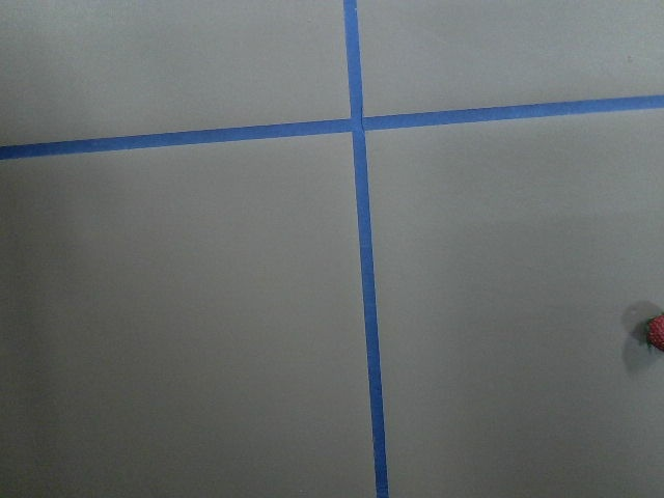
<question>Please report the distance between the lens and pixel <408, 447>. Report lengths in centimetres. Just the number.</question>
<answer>39.4</answer>
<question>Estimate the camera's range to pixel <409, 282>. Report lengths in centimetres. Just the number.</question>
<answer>38.0</answer>
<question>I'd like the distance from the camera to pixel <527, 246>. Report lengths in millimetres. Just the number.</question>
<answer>375</answer>
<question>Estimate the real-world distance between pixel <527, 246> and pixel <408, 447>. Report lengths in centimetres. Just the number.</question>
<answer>18.8</answer>
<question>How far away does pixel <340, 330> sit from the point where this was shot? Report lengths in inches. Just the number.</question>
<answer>15.2</answer>
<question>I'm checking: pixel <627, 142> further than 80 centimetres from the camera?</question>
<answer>No</answer>
